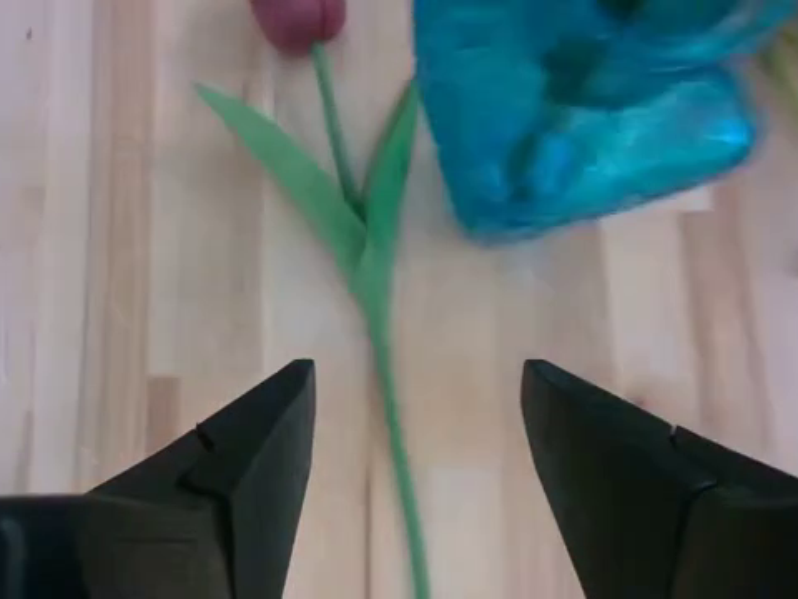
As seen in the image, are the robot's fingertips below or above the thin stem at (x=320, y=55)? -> Below.
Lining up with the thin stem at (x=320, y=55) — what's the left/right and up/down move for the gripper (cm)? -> 3.5 cm left, 6.9 cm up.
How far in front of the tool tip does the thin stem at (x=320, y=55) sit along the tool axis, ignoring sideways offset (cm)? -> 13.9 cm.
